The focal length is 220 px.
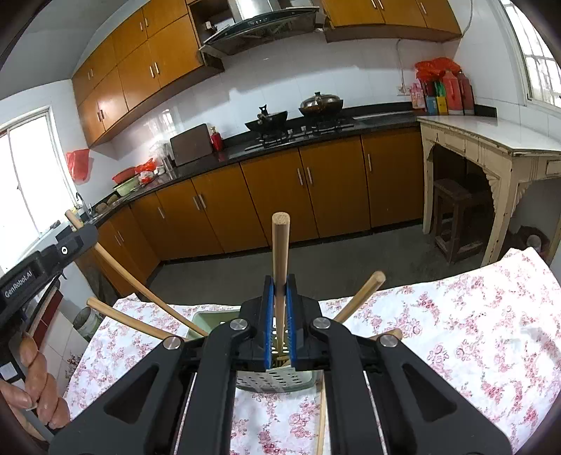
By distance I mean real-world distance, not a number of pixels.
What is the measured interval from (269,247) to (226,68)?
157.5 centimetres

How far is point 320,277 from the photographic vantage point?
1285mm

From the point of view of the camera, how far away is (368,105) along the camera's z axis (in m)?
1.452

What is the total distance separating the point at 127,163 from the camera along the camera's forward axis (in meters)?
1.988

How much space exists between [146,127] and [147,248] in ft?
4.090

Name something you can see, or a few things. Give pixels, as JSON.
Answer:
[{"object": "thin wooden stick", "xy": [321, 420]}]

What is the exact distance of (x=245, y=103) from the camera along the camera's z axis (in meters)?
1.581

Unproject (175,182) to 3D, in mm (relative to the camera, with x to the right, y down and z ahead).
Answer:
(-758, -325, 1420)

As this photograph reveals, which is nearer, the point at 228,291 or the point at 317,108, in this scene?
the point at 317,108

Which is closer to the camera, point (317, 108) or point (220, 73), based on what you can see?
point (317, 108)

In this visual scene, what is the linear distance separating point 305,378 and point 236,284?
1258mm

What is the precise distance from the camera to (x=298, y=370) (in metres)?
0.068

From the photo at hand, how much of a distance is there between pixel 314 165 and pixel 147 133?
178.4cm

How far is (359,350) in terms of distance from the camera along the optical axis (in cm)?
6.2

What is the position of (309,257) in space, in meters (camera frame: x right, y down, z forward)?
(0.197, 0.208, 1.472)

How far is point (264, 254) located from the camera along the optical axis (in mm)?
1655

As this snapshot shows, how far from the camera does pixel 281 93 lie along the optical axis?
151.1cm

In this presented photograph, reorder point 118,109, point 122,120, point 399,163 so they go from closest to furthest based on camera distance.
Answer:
point 399,163 < point 118,109 < point 122,120
